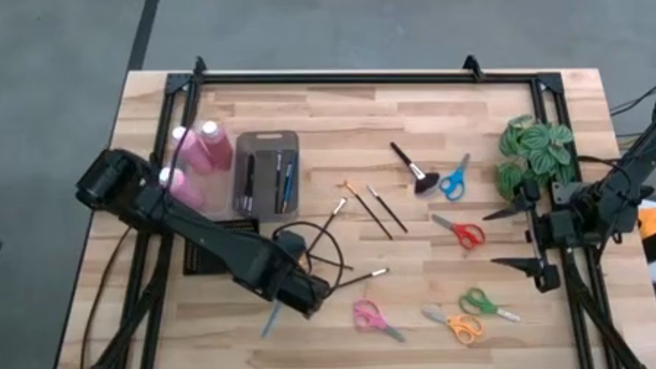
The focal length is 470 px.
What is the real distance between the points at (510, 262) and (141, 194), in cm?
58.2
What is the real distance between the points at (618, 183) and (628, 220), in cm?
12.0
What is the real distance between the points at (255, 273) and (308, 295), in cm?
9.4
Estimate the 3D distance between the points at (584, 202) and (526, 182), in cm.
18.3
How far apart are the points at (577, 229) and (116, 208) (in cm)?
71.9
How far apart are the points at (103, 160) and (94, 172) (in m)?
0.02
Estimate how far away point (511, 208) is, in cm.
80.1
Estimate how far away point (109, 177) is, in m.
0.66
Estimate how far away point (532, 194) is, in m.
0.79
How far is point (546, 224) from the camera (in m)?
0.78
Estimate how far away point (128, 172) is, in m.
0.68
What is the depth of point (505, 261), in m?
0.78
